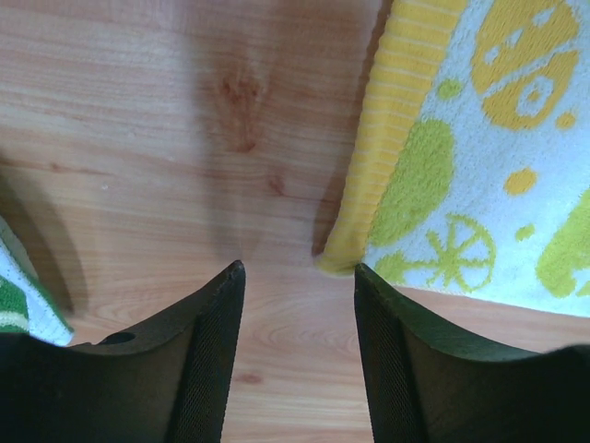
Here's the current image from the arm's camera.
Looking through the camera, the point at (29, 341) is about 3.6 cm away.
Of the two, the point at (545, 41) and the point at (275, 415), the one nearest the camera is the point at (545, 41).
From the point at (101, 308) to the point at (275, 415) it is 14.8 cm.
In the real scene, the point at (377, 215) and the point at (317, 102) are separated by 5.0 cm, point to point.
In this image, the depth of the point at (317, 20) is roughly 9.7 cm.
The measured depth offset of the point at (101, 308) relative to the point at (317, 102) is 6.1 cm.
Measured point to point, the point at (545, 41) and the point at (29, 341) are 13.3 cm apart.
